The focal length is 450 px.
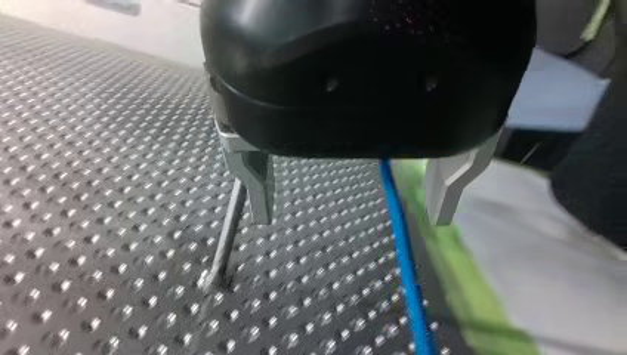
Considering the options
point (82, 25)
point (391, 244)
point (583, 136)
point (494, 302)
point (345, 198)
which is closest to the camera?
point (494, 302)

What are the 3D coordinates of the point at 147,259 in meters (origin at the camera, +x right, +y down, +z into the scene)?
(-0.094, 0.037, 0.247)

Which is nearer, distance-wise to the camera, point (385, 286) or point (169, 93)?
point (385, 286)

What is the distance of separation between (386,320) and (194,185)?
16.9 cm

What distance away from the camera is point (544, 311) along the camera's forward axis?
334mm

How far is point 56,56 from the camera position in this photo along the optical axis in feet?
1.637

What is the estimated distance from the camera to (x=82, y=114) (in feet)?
1.259

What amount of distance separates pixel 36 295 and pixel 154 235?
0.073 m

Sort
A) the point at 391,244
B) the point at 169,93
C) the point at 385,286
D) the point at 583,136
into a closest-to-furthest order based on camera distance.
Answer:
the point at 385,286 < the point at 391,244 < the point at 169,93 < the point at 583,136

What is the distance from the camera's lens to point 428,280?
1.034 feet

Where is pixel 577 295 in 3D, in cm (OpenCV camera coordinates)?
(22.1, 8.9, 38.5)

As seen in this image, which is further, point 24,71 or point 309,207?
point 24,71

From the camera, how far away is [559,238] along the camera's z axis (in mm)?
519

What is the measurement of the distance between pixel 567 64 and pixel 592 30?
90 mm

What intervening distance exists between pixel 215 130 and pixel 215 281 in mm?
232

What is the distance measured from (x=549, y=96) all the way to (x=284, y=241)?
0.733 m

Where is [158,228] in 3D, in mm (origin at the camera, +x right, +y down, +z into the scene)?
(-97, 22, 273)

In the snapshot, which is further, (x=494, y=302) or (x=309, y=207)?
(x=309, y=207)

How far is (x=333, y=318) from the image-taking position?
24.9 centimetres

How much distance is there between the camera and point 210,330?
21.4cm

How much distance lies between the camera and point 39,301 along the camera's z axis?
19.9 cm

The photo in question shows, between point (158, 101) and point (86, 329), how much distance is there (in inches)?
12.74

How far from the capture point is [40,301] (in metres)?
0.199
